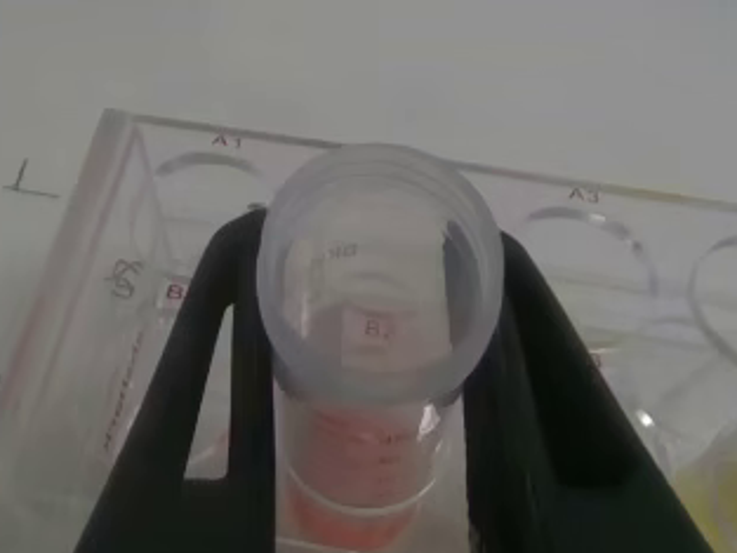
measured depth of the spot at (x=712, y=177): 259 millimetres
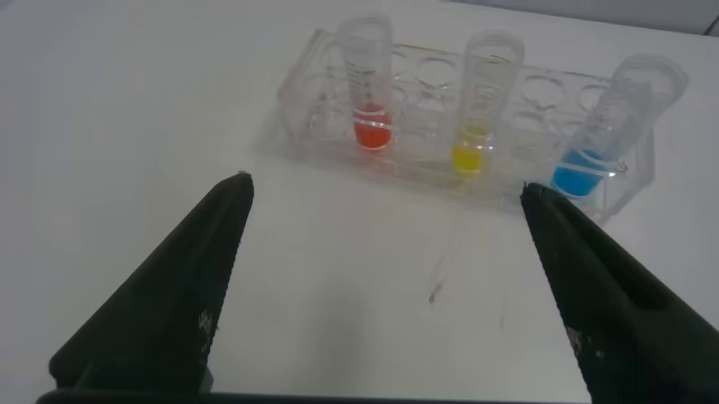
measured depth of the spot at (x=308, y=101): 361 millimetres
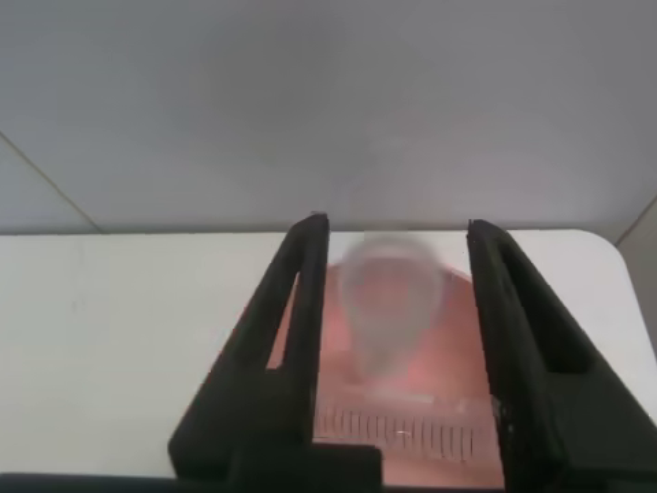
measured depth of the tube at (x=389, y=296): 244 millimetres
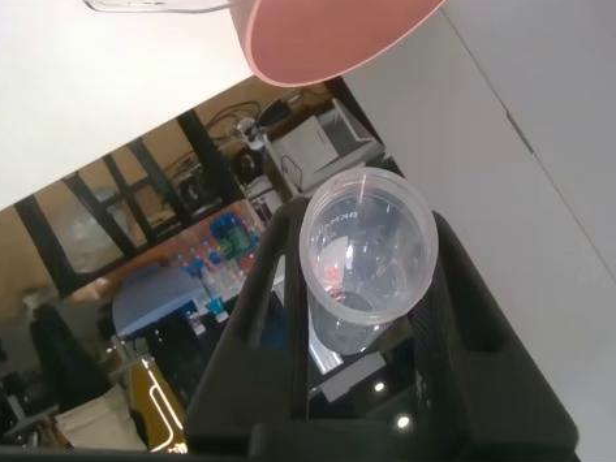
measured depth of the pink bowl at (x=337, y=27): 270 millimetres
